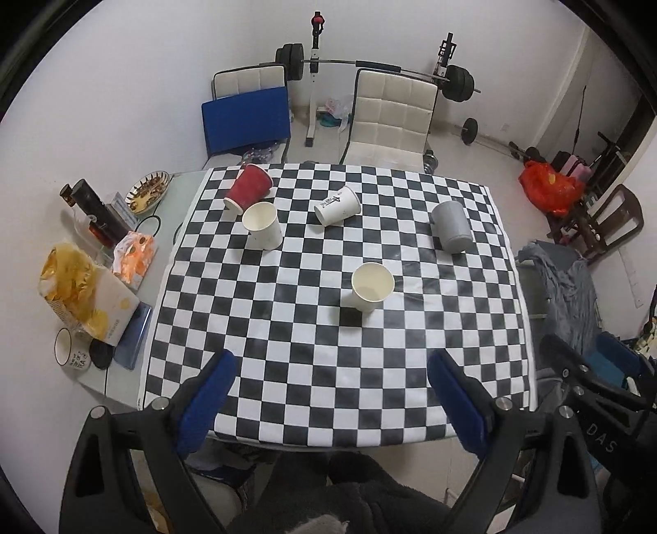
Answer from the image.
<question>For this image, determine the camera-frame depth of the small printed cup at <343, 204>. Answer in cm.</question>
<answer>approximately 59 centimetres</answer>
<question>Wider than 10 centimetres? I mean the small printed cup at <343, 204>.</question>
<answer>no</answer>
